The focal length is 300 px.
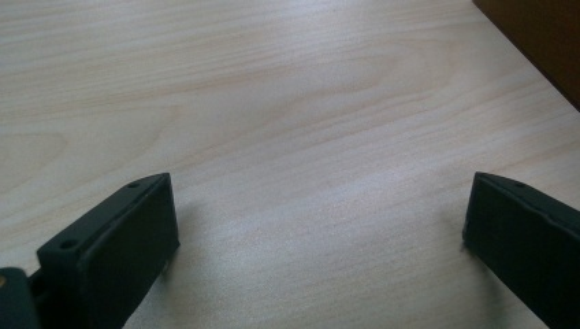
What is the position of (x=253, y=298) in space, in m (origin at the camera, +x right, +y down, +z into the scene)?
(-0.011, 0.041, 0.092)

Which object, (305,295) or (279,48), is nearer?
(305,295)

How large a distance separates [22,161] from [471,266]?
0.545ft

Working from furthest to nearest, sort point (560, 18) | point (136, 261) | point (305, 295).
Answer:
point (560, 18)
point (305, 295)
point (136, 261)

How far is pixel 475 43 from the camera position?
14.0 centimetres

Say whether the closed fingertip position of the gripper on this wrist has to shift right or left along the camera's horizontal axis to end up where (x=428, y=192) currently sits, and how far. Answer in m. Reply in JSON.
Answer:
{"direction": "right", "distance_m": 0.040}

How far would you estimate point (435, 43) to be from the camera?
0.460ft

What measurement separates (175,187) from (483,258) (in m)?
0.101

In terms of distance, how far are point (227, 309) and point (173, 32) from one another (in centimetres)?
12.6

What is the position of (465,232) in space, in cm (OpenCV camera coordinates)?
(5.7, 2.2, 9.6)

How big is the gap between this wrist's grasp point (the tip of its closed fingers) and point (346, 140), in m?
0.021

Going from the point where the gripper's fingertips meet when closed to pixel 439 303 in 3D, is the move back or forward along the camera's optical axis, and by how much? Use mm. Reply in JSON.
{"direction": "back", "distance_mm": 23}

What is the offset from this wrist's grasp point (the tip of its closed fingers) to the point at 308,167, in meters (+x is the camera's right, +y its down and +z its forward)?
(-0.003, -0.006, -0.002)

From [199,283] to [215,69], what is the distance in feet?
0.292

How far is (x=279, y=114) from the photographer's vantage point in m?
0.122

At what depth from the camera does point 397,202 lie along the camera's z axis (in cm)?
10.5

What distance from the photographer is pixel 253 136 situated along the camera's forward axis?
0.118 m

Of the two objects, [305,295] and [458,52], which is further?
[458,52]

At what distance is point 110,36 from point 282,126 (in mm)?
99

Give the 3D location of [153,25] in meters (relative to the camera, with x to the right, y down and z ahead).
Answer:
(-0.067, -0.069, 0.146)

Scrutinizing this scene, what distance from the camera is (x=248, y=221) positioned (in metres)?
0.103

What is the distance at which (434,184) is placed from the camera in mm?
108

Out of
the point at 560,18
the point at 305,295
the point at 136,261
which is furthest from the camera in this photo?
the point at 560,18

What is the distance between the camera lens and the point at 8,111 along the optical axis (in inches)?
4.85

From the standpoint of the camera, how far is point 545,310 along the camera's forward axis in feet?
0.212

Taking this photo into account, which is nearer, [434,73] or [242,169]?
[242,169]

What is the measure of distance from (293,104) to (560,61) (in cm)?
11.3
